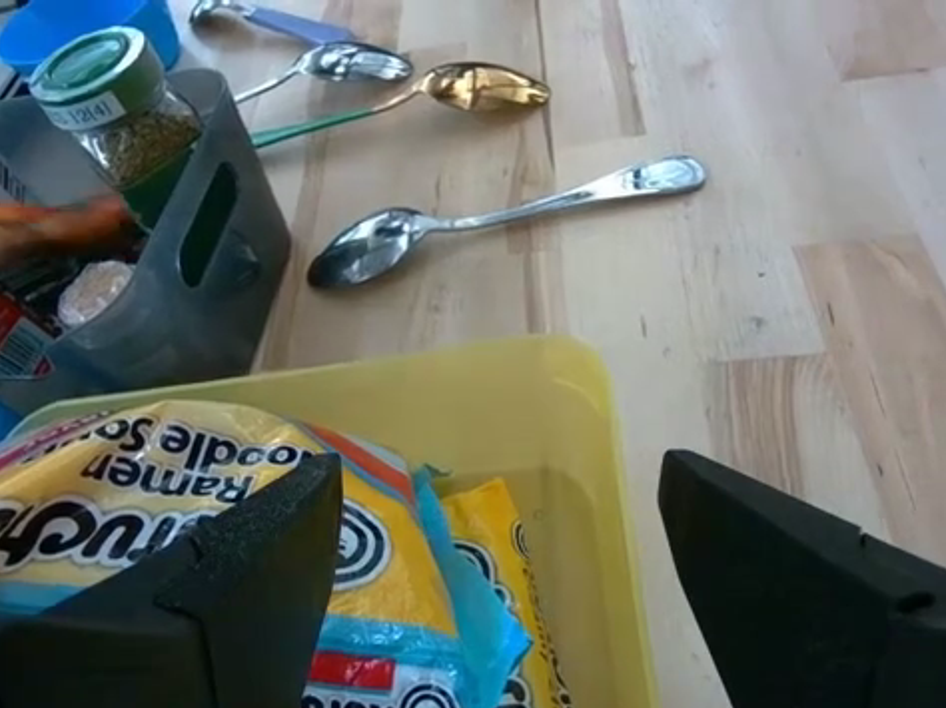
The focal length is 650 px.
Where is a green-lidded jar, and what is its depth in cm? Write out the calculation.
Position in the image: (104, 92)
Opposite edges: (66, 43), (181, 171)
Apparent size = sqrt((181 - 66)^2 + (171 - 43)^2) = 172 px
Physical size: about 6.0 cm
Depth = focal length * physical size / apparent size = 650 * 6.0 / 172 = 22.7 cm
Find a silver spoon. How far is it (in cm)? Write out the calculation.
Position in the image: (370, 248)
Opposite edges: (311, 264), (692, 157)
Apparent size = sqrt((692 - 311)^2 + (264 - 157)^2) = 396 px
Physical size: about 17.5 cm
Depth = focal length * physical size / apparent size = 650 * 17.5 / 396 = 28.7 cm
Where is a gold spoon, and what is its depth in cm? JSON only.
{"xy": [472, 86], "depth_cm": 33.0}
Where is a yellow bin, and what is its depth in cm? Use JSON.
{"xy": [493, 407], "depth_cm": 19.6}
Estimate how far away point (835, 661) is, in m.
0.07
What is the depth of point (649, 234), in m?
0.27
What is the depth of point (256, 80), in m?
0.41
